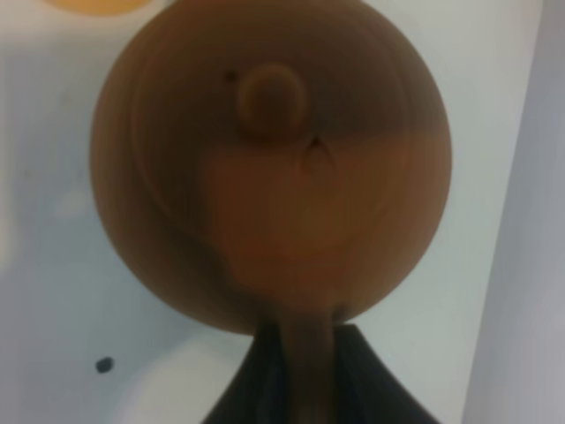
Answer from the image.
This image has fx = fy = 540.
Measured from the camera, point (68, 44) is 7in away.
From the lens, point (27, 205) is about 7in away.
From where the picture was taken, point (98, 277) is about 8in away.
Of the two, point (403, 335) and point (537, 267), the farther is point (537, 267).
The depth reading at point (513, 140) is 16in.
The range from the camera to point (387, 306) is 14in.
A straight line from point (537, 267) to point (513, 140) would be 5in long.
